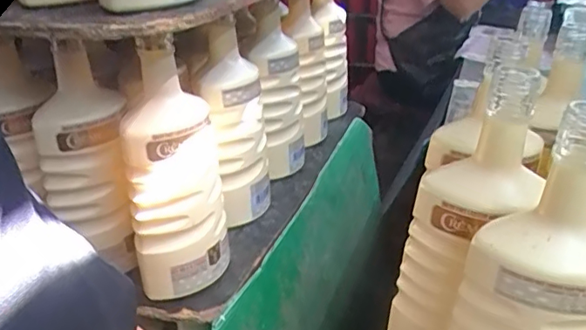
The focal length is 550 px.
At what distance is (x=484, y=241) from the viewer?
1.092 feet

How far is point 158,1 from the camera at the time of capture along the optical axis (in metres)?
0.40

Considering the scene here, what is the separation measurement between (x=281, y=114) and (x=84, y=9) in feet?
1.01

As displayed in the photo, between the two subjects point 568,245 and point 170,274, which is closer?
point 568,245

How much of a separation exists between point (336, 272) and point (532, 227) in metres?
0.47

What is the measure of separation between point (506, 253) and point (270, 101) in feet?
1.35

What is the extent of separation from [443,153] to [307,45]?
0.30 meters

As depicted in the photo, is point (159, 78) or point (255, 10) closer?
point (159, 78)

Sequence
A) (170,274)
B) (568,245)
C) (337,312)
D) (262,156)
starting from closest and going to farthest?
(568,245) → (170,274) → (262,156) → (337,312)

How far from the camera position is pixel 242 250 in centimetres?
57.9

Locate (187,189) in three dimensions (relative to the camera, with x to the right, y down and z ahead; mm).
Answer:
(-93, 22, 483)

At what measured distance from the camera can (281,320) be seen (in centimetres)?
60.0

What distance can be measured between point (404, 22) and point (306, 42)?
21.67 inches

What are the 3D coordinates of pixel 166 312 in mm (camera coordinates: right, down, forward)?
(-115, 135, 505)

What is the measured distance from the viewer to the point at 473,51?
1.04 m

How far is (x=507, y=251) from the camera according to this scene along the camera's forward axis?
0.32m

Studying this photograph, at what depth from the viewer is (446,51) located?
1210mm

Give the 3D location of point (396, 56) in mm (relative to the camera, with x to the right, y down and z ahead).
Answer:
(252, -265, 1347)

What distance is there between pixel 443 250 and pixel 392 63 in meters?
1.06

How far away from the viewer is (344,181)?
2.583 ft

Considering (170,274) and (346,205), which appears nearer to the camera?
(170,274)

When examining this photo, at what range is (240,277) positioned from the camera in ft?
1.79

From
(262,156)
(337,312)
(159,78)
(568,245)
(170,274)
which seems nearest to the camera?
(568,245)
